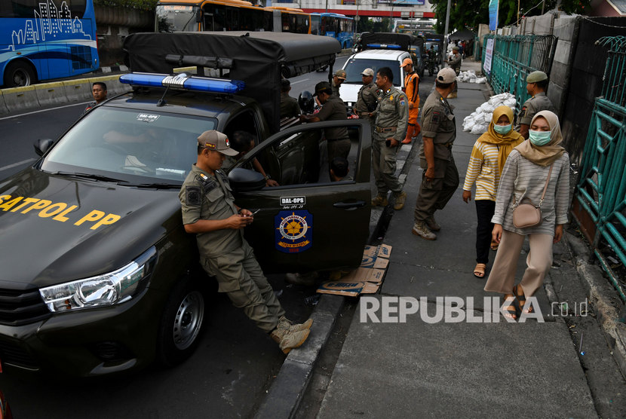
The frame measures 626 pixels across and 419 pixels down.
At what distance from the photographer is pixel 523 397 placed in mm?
3141

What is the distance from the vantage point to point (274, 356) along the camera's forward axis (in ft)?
11.9

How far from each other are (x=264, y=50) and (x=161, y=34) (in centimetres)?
136

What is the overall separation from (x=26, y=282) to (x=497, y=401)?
2.98 m

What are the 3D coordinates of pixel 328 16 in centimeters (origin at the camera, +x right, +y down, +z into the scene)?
(144, -1797, 4428)

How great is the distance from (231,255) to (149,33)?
3.65m

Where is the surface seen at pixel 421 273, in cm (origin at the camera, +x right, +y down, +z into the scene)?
(109, 65, 478)

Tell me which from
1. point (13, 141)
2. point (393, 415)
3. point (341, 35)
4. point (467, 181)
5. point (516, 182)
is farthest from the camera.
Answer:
point (341, 35)

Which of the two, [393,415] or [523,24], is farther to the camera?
[523,24]

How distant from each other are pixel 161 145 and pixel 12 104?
37.6ft

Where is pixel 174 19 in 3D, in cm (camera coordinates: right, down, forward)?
(-577, -791, 1988)

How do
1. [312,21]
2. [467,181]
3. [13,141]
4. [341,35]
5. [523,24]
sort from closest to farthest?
[467,181], [13,141], [523,24], [312,21], [341,35]

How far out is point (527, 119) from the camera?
5637 mm

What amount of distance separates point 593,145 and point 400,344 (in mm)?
3452

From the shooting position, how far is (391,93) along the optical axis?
6047 millimetres

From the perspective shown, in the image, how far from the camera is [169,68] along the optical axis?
5625mm

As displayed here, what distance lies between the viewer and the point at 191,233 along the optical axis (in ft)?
11.2

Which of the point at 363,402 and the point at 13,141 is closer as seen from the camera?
the point at 363,402

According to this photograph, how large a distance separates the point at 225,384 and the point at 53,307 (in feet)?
4.09

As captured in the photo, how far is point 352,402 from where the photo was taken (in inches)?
122

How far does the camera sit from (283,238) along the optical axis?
389 centimetres

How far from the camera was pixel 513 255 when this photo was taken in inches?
158

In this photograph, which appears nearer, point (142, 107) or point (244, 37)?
point (142, 107)
